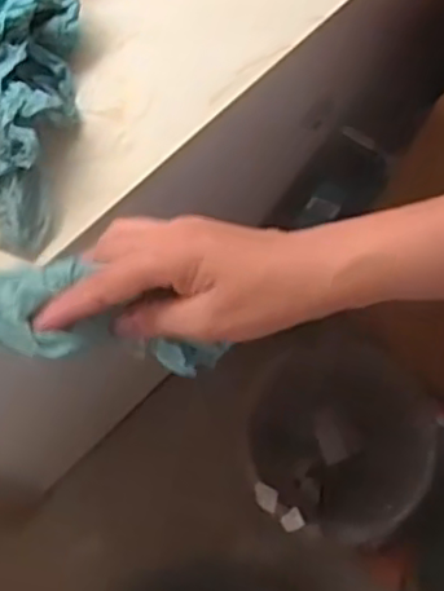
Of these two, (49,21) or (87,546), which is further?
(87,546)

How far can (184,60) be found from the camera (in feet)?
1.92

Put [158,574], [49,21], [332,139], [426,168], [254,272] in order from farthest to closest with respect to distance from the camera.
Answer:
1. [158,574]
2. [332,139]
3. [426,168]
4. [49,21]
5. [254,272]

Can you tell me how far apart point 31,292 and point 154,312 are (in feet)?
0.21

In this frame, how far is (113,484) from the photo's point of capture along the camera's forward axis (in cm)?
139.9

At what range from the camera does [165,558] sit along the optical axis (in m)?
1.40

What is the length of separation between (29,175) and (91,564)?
1.01 meters

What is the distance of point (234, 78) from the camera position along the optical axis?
1.909ft

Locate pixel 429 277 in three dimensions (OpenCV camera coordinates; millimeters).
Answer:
(104, -9, 424)

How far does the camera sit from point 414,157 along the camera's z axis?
31.38 inches

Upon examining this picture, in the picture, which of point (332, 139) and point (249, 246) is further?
point (332, 139)

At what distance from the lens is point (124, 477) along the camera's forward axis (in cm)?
140.3

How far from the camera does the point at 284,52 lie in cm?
59.0

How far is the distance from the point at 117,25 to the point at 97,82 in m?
0.05

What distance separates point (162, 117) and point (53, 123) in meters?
0.08

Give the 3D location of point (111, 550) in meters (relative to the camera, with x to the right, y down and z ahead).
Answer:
(-0.185, 0.426, 1.396)

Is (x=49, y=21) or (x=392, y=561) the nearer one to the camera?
(x=49, y=21)

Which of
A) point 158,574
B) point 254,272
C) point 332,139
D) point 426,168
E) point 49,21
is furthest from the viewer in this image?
point 158,574

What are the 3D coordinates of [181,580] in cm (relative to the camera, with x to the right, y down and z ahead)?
(-6.5, 45.5, 134.4)

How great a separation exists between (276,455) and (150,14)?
96.4 cm

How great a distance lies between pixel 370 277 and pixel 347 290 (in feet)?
0.04

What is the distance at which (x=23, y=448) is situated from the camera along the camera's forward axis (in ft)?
4.46

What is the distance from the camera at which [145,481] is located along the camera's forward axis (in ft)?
4.62
